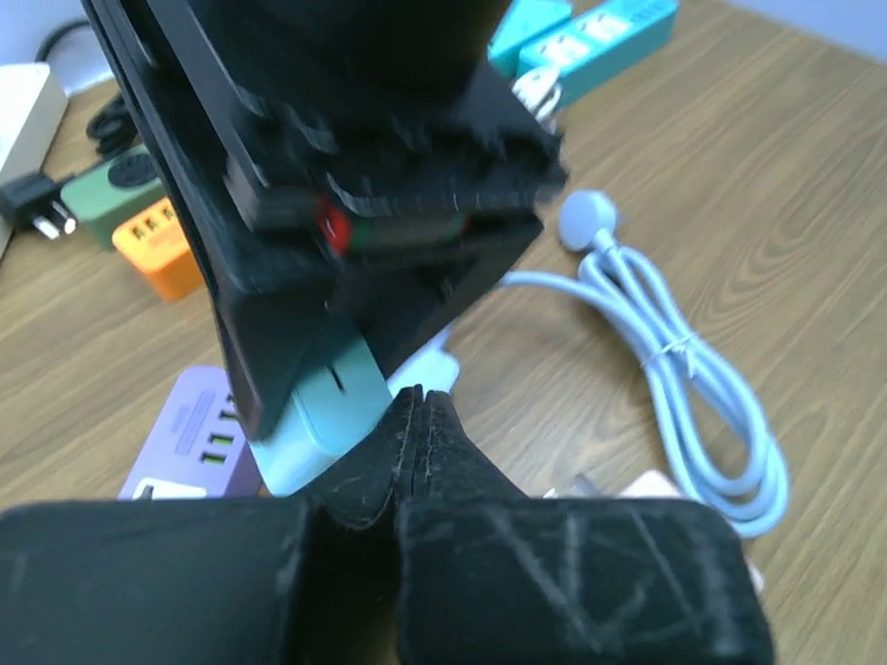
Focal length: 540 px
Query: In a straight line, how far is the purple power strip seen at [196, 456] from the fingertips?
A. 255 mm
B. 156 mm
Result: B
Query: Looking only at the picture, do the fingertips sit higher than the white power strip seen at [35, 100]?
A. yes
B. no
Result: B
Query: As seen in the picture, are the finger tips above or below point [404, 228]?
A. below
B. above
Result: A
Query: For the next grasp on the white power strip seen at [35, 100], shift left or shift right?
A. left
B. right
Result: A
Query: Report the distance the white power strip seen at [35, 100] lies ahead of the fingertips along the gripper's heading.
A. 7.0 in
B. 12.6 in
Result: B
